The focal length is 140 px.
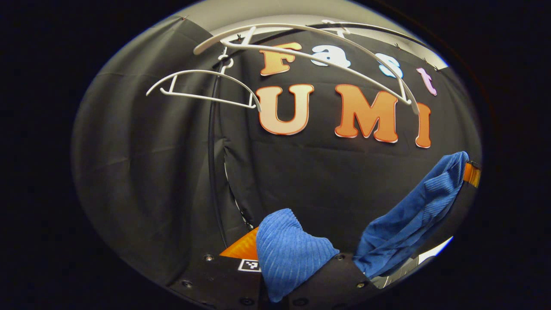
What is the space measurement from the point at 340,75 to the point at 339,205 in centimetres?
79.0

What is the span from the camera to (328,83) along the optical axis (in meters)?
0.559

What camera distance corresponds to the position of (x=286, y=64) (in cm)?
59.4

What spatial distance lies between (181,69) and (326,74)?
29.25 inches

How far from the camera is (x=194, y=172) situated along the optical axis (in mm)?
633

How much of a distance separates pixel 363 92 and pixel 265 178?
2.518 feet

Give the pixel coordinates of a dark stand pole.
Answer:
(213, 172)

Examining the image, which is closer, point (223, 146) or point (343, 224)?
point (343, 224)

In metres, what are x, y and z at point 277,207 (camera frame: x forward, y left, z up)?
(0.809, -0.016, -0.359)

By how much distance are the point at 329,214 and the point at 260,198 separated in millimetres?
446

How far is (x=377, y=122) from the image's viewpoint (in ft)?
1.697

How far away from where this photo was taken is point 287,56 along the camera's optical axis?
1.902ft

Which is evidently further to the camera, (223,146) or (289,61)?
(223,146)

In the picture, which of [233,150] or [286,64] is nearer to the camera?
[286,64]

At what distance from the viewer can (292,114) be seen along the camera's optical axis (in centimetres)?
66.1

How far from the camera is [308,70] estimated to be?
57.2 cm

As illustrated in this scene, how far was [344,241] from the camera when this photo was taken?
67.7cm

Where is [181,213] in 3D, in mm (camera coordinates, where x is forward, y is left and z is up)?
(511, 464, -318)

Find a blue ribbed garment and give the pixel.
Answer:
(292, 254)
